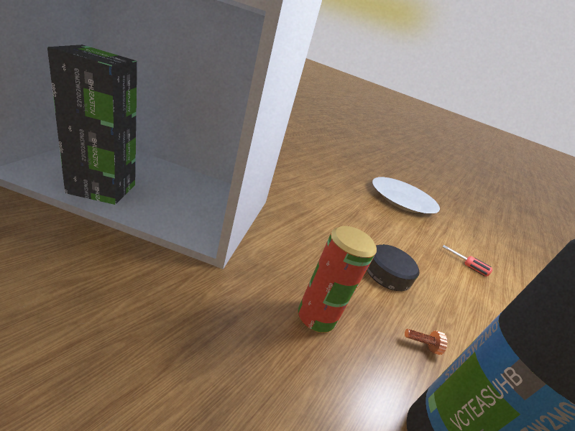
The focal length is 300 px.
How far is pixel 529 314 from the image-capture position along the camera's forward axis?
0.21m

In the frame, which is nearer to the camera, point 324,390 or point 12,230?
point 324,390

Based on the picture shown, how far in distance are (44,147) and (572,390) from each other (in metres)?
0.72

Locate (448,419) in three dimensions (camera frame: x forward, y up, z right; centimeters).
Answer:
(25.9, -17.7, 13.9)

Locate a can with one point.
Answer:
(336, 277)

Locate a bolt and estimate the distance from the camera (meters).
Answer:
(432, 340), 0.394 meters

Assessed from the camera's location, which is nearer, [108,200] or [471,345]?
[471,345]

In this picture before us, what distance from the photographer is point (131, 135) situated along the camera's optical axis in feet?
1.48

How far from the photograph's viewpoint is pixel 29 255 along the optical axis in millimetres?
354

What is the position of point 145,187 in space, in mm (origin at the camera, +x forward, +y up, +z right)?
(515, 48, -244)

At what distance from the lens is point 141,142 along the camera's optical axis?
24.01 inches

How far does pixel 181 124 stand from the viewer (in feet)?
1.88

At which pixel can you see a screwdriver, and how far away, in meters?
(474, 263), 0.607 meters

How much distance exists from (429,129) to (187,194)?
204.1 centimetres

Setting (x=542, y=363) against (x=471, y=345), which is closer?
(x=542, y=363)

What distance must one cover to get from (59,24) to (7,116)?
163 mm

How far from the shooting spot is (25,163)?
1.571 feet

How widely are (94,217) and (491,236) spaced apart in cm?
89.3

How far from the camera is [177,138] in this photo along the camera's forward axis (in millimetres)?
589

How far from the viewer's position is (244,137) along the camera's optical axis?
0.33 m
